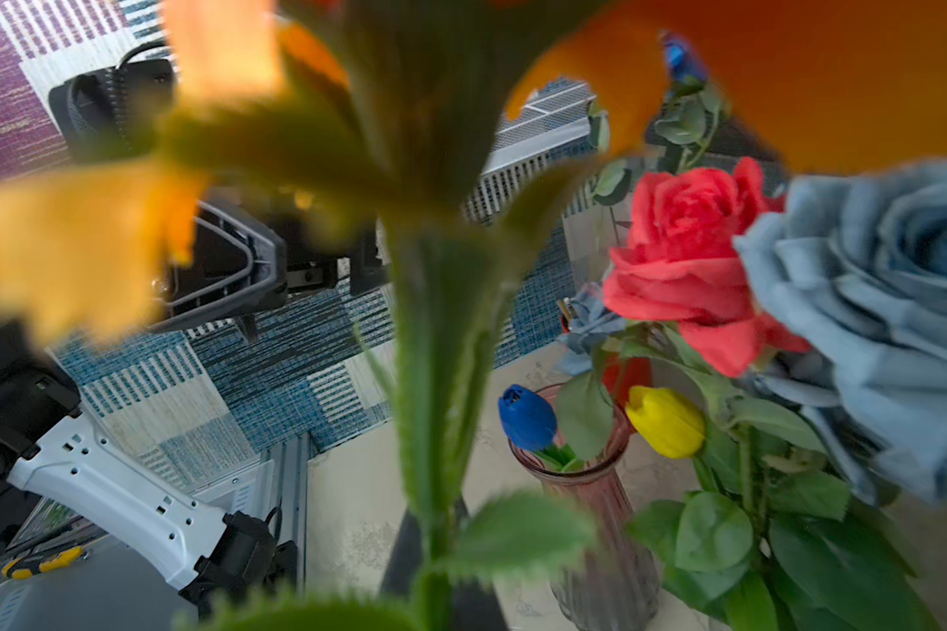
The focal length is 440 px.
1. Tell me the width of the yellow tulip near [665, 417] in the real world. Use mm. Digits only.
32
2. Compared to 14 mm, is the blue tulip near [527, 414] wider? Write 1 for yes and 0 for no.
1
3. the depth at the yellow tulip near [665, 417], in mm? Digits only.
253
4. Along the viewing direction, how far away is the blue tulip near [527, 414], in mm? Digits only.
278
